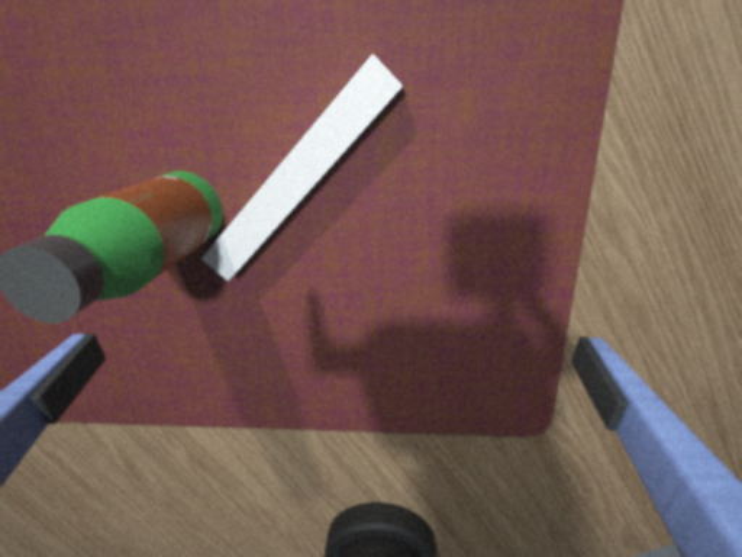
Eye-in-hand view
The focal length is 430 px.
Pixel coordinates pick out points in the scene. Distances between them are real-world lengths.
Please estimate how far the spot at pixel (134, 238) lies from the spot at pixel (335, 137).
10.5 cm
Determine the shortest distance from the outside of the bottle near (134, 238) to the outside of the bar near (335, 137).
0.5 cm
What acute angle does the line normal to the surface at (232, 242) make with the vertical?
0°
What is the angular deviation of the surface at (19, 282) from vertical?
90°
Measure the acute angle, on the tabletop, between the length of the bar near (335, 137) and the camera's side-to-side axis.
46°
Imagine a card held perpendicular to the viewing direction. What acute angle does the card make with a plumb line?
66°
